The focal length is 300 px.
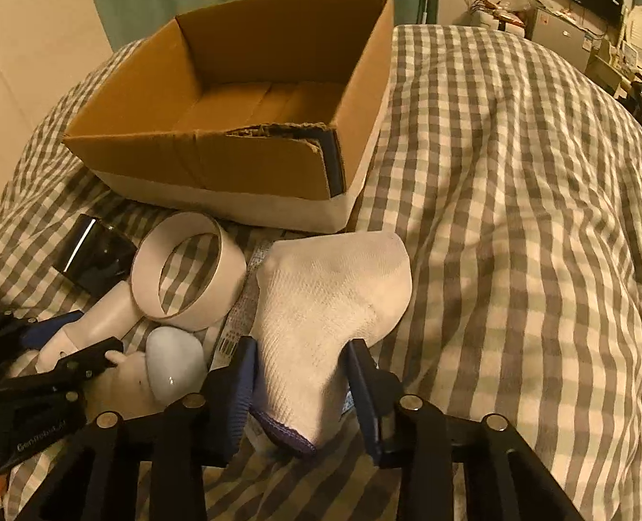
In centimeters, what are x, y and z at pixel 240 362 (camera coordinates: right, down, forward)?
(-2.7, 3.5, 9.3)

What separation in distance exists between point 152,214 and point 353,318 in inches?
8.34

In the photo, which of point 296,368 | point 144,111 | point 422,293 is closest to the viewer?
point 296,368

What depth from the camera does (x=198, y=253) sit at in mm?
216

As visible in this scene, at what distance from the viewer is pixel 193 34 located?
0.751 feet

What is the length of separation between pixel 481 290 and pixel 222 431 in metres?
0.13

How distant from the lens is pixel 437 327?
0.466ft

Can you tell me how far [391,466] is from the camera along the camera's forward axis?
6.2cm

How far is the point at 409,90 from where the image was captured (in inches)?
9.40

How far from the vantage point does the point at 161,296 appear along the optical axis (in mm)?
205

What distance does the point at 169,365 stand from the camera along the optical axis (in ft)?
0.49

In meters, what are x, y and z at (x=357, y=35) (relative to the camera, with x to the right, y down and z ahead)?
(0.039, -0.207, 0.212)

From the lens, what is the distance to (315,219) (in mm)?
171

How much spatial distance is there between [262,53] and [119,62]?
0.914 ft

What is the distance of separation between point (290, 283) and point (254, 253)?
0.09m

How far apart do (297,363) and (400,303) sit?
59 mm

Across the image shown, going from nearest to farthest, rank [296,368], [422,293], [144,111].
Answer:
[296,368] → [422,293] → [144,111]

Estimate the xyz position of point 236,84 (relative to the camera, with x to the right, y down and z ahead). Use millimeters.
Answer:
(-94, -207, 289)

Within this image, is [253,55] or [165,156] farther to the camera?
[253,55]

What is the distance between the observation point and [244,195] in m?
0.16

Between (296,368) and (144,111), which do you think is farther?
(144,111)

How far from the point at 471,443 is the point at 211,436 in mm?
68

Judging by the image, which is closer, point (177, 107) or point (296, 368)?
point (296, 368)
